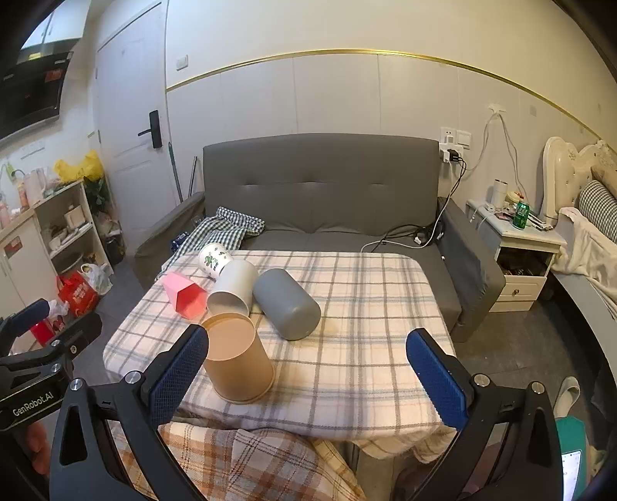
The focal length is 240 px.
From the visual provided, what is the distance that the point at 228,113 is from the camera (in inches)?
40.45

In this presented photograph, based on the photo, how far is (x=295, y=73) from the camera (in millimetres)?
873

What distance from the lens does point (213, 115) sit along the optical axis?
104.2cm

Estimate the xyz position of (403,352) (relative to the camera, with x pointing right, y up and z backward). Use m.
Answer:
(0.135, -0.133, -0.301)

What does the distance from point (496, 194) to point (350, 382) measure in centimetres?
116.2

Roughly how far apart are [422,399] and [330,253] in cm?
37.2

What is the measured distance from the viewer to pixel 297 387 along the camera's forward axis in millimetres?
268

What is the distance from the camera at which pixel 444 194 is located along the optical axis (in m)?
1.014

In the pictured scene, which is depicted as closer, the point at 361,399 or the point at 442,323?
the point at 361,399

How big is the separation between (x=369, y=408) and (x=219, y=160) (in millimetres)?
1201

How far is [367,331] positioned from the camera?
34.3 cm

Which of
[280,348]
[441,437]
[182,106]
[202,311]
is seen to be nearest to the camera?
[441,437]

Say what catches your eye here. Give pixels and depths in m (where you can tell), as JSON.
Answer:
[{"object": "grey cup", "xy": [287, 305], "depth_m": 0.316}, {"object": "printed white cup", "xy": [214, 260], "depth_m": 0.429}, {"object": "brown paper cup", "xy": [237, 362], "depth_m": 0.217}, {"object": "nightstand", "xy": [517, 247]}, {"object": "pink faceted cup", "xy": [185, 295], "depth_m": 0.369}]

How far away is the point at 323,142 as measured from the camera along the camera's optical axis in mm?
951

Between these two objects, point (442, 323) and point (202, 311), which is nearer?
point (442, 323)

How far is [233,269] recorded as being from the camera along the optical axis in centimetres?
38.7

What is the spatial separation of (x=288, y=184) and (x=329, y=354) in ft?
2.909

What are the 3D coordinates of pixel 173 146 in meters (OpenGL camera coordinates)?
(-0.830, 0.694, -1.170)
